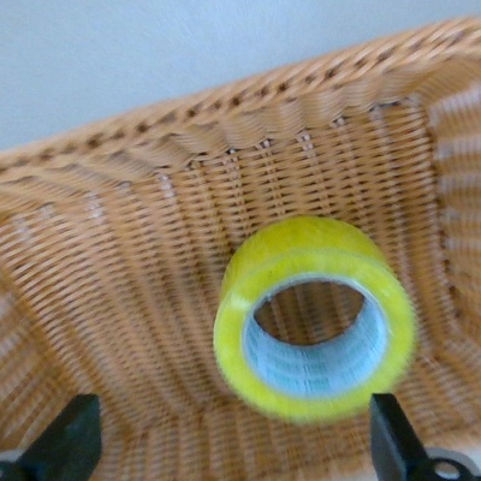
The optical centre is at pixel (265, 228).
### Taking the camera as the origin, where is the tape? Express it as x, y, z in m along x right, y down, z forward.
(0.032, 0.093, 0.280)

